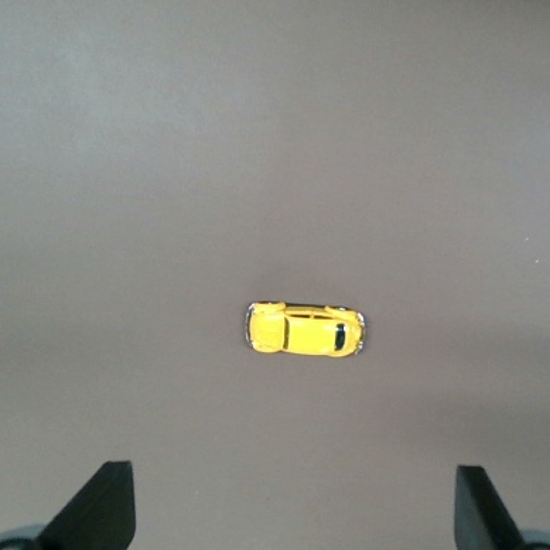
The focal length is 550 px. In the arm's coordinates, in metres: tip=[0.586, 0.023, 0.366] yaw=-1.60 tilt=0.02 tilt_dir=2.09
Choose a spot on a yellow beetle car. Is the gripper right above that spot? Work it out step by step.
Yellow beetle car: pixel (277, 325)
Spot straight below the gripper: (327, 292)
Offset right in the picture ≈ -0.044 m
Offset up in the picture ≈ -0.026 m
Picture right, in the arm's axes = (cos(yaw), sin(yaw)) = (cos(-1.60), sin(-1.60)) = (-0.029, -1.000)
Picture up, in the arm's axes = (-sin(yaw), cos(yaw)) = (1.000, -0.029)
Move = offset right × picture right + offset up × picture up = -0.044 × (-0.029, -1.000) + (-0.026) × (1.000, -0.029) = (-0.025, 0.045) m
Goal = tip + move = (0.586, 0.023) + (-0.025, 0.045) = (0.561, 0.068) m
Distance to move = √((-0.025)² + 0.045²) = 0.051 m
Lined up (within 0.02 m)? 0.051 ≥ 0.02, so no
